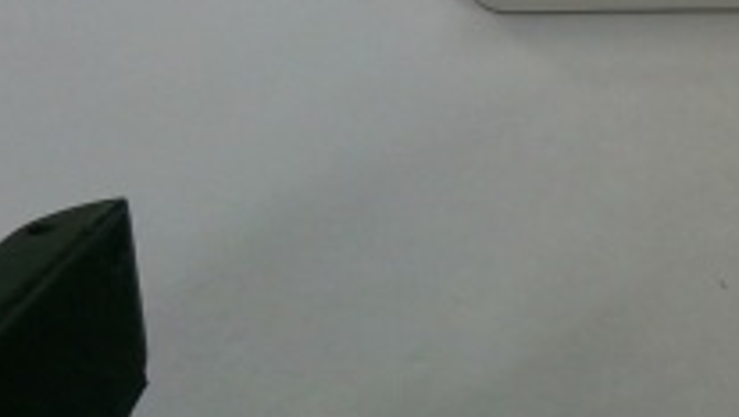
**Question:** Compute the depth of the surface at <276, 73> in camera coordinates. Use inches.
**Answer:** 9.1 inches

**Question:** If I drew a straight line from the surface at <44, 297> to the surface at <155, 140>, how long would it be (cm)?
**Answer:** 15.3 centimeters

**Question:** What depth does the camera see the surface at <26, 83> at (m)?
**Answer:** 0.240 meters

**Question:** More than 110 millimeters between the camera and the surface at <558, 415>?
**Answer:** yes

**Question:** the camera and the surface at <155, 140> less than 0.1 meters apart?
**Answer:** no

